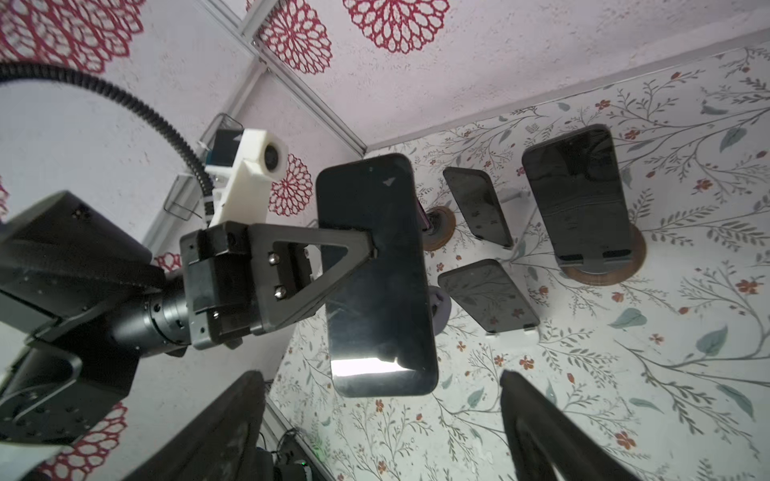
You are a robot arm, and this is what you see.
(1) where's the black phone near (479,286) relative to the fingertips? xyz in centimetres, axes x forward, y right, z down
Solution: (20.8, 11.0, 0.5)
